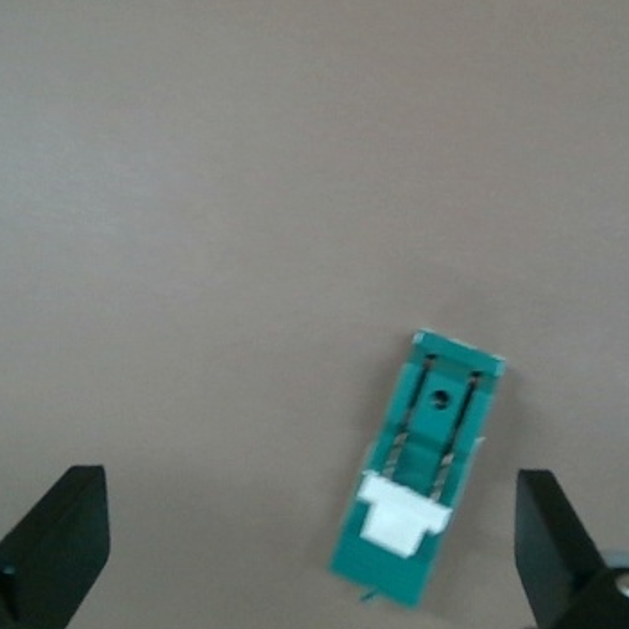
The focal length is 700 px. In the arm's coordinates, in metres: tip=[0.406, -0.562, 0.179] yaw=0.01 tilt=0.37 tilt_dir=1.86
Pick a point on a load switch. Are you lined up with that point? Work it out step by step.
Load switch: pixel (420, 497)
Where the gripper would land: (368, 474)
Gap right in the image ≈ 0.022 m
Gap up in the image ≈ -0.010 m
Image right, in the arm's axes = (cos(yaw), sin(yaw)) = (cos(0.01), sin(0.01)) = (1.000, 0.010)
Image up, in the arm's axes = (-sin(yaw), cos(yaw)) = (-0.010, 1.000)
Move = gap right × image right + gap up × image up = 0.022 × (1.000, 0.010) + (-0.010) × (-0.010, 1.000) = (0.022, -0.010) m
New position = tip + move = (0.406, -0.562) + (0.022, -0.010) = (0.428, -0.572) m
Distance to move = √(0.022² + (-0.010)²) = 0.024 m
Lined up (within 0.02 m)? 0.024 ≥ 0.02, so no
